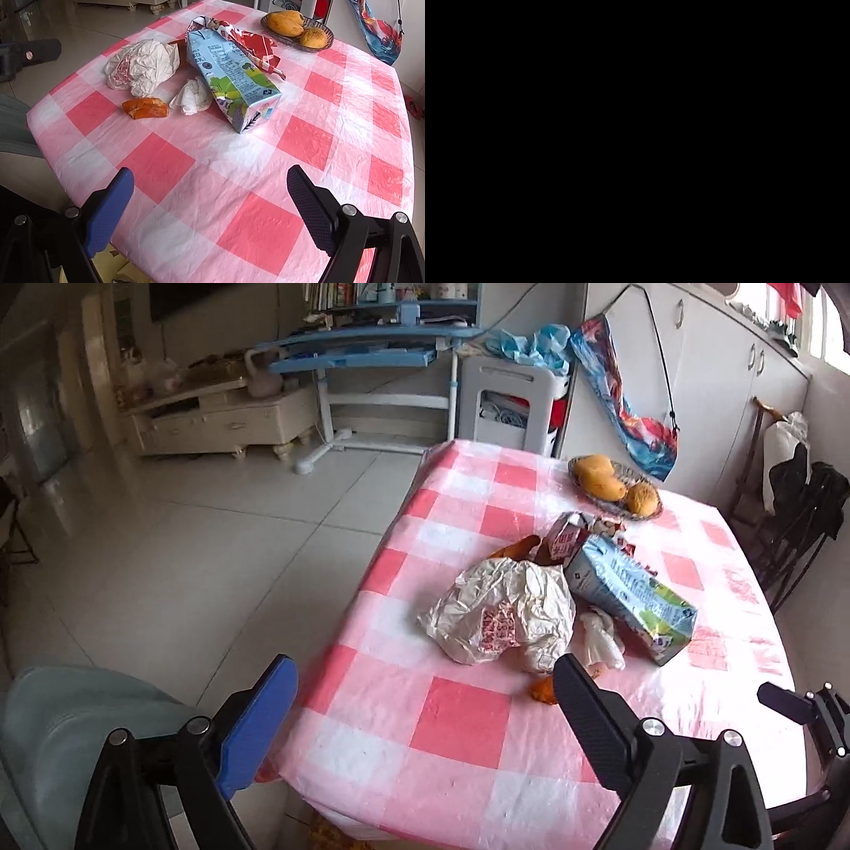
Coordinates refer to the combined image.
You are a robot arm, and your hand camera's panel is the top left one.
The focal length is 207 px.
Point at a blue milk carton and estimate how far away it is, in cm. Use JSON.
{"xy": [234, 76], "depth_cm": 21.4}
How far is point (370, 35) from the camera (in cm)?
81.2
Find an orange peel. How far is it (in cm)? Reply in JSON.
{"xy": [145, 108], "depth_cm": 20.9}
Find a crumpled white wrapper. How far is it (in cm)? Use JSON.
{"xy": [143, 66], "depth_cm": 22.3}
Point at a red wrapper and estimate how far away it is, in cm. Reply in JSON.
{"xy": [251, 39], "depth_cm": 28.9}
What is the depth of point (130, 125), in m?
0.21
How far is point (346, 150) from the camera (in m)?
0.19
